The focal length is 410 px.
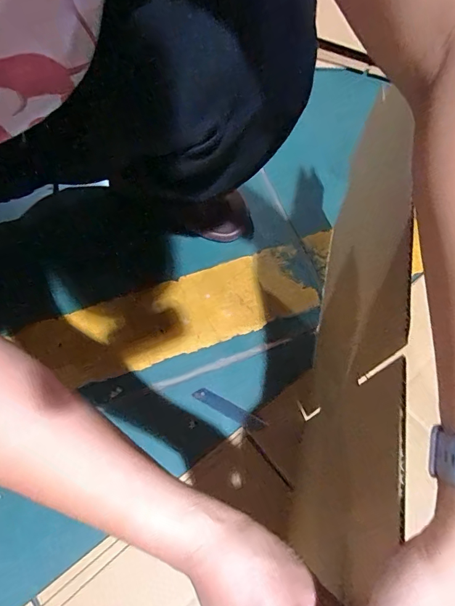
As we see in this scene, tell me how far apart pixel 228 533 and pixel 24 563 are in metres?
0.370

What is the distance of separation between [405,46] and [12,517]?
58.6 cm

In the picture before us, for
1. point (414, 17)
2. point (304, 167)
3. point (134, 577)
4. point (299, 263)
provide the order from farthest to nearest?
point (304, 167) → point (299, 263) → point (134, 577) → point (414, 17)

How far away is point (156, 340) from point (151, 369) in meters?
0.040

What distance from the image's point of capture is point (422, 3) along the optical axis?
6.80 inches

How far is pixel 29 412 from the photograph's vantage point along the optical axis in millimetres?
237

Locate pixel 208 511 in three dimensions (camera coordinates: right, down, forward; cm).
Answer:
(-1.1, 12.2, 23.8)

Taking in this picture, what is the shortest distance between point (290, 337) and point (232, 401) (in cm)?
11.8

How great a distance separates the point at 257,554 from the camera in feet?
0.747

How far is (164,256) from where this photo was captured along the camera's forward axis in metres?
0.625

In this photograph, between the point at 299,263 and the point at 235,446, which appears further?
the point at 299,263

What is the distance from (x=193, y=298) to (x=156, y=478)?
0.368 m

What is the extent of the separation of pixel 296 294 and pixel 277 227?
118 millimetres

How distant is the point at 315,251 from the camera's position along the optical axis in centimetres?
62.3

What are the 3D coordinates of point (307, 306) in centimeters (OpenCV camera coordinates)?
(11.5, 0.5, 58.5)

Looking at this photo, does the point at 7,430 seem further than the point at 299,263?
No

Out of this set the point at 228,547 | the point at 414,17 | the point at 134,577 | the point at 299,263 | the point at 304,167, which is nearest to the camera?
the point at 414,17

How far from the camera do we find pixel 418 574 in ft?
0.556

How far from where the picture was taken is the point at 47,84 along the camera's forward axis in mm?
263

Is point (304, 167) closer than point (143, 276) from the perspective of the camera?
No

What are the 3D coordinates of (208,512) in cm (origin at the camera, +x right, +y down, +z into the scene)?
(-1.1, 12.2, 23.8)

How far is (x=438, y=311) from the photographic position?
198 millimetres

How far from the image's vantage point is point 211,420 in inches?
20.84
